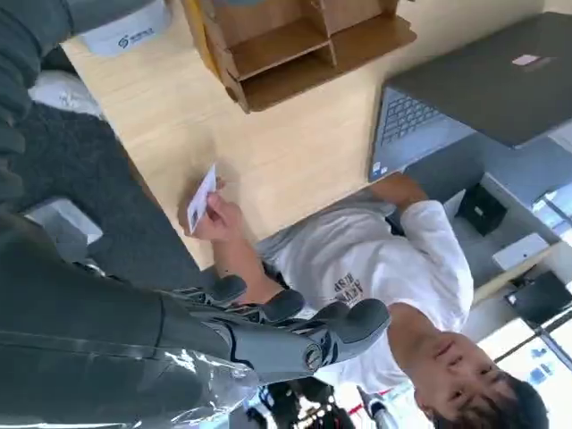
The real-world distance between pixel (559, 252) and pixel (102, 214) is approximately 3.07 meters.
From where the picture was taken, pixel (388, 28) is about 0.40 meters away.
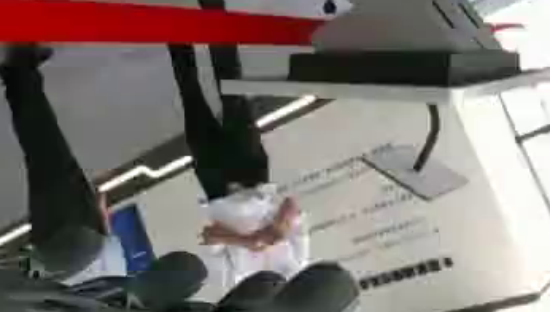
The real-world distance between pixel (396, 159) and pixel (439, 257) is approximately 3.28 meters.
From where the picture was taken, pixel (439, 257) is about 5.19 meters away.
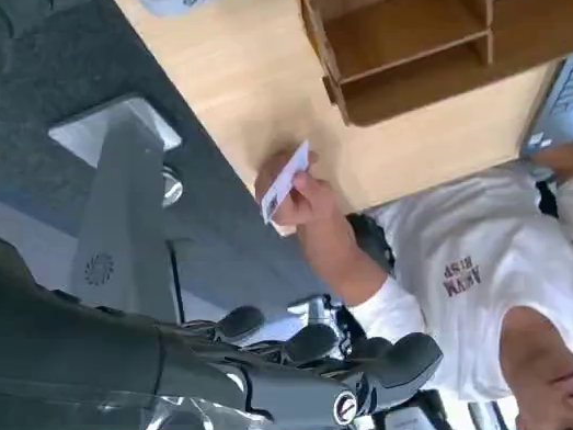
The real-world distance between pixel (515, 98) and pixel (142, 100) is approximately 1.15 meters.
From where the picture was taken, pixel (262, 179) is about 0.57 meters away.
